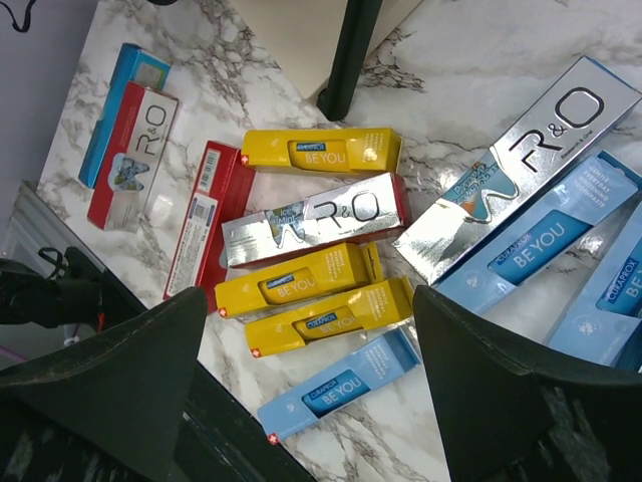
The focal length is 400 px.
(1) Cropping away the half of the image with the part of the red box @ (224, 181), which half would be kept, right or left?
Solution: right
(2) If the red box @ (224, 181) were dragged vertically to the bottom of the photo, would the bottom-right quarter contain it?
Solution: no
